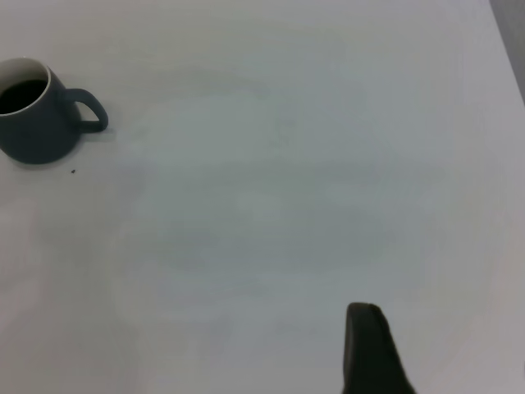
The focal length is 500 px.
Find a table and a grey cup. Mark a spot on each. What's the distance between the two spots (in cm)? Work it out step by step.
Table: at (288, 205), depth: about 54.3 cm
Grey cup: at (36, 114), depth: about 50.5 cm
Gap across the image: about 27.1 cm
Depth gap = 54.3 - 50.5 = 3.8 cm
Straight-line distance = sqrt(gap across the image^2 + depth gap^2) = sqrt(27.1^2 + 3.8^2) = 27.4 cm
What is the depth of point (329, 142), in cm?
58.3
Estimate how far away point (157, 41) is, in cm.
65.9
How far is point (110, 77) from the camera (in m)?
0.630
